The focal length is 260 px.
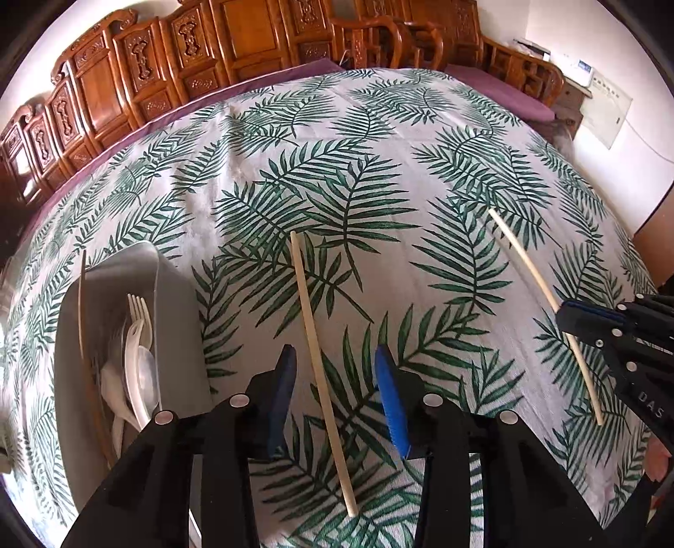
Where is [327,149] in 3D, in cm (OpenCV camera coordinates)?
(-1.0, -14.7, 25.0)

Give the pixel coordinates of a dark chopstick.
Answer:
(82, 304)

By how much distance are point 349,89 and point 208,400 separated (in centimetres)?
46.5

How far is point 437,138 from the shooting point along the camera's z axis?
258 millimetres

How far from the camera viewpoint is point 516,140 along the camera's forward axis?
270mm

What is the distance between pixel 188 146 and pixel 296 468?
402 millimetres

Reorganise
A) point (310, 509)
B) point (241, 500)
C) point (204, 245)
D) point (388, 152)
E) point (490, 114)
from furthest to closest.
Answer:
point (490, 114)
point (388, 152)
point (204, 245)
point (310, 509)
point (241, 500)

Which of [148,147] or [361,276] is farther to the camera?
[148,147]

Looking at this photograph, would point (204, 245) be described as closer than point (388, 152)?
Yes

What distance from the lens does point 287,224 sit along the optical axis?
20.1 cm

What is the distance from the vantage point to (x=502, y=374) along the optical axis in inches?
5.38

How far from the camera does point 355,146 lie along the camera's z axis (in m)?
0.25

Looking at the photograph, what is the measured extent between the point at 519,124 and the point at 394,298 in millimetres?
433

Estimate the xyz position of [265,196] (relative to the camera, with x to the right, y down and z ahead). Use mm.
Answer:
(-64, -81, 215)

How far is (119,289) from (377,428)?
0.686 feet

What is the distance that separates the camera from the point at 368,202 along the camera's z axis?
0.682 feet

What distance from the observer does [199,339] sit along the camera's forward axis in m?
0.16

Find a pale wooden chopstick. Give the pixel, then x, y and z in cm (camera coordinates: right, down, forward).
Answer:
(320, 372), at (-0.9, 5.0, 14.7)

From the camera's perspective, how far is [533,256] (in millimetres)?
176

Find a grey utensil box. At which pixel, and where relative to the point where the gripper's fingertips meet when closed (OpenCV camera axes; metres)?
[177, 321], offset (-0.094, -0.015, 0.001)
